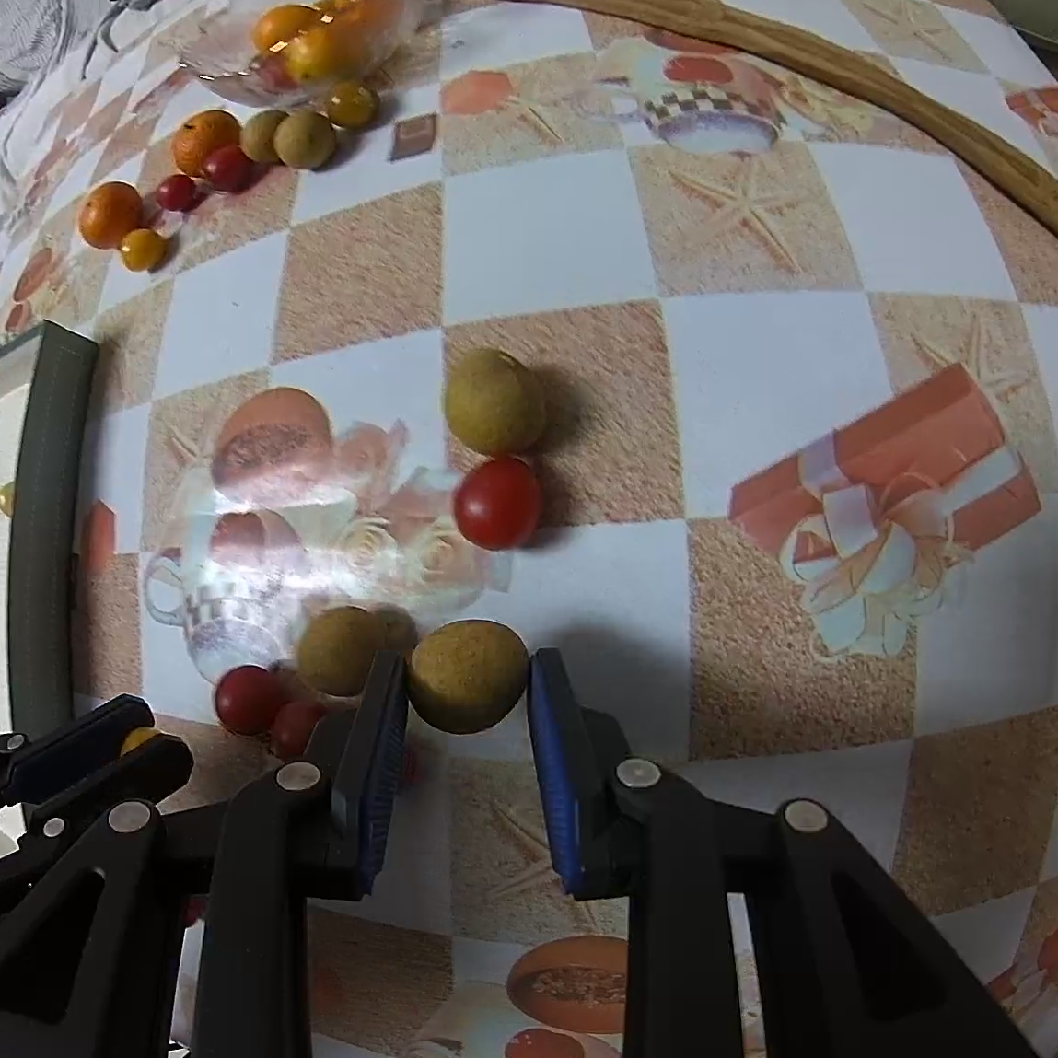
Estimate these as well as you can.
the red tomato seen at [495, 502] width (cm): 2.1
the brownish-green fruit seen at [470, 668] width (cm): 2.4
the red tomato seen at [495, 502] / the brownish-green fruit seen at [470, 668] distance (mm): 43
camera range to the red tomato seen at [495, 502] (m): 0.136
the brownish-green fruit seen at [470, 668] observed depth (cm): 11.2
